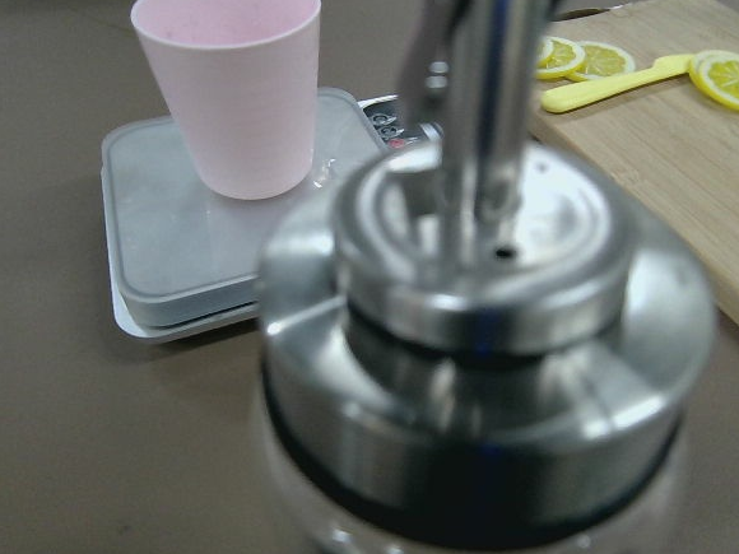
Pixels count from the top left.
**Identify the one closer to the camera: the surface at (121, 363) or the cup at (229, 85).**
cup at (229, 85)

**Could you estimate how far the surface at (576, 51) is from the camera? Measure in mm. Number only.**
414

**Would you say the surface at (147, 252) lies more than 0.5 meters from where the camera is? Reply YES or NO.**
NO.

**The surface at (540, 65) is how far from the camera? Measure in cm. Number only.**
40.3

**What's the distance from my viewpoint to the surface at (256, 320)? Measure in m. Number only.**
0.290

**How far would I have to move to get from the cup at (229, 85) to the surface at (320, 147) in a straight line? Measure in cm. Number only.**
9.4

